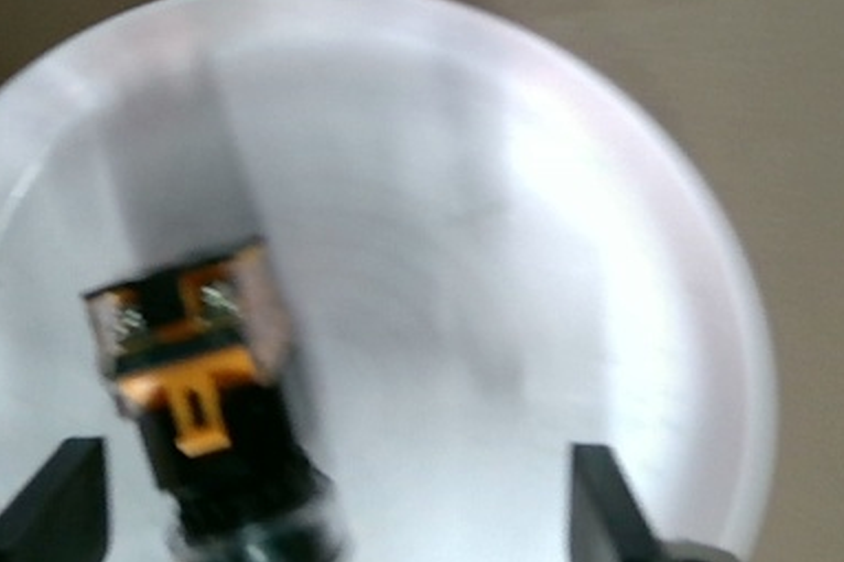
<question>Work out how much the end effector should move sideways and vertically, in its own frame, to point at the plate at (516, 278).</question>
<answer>right 3.6cm, up 3.1cm</answer>
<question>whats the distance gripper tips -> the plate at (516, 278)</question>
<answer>~5.5cm</answer>
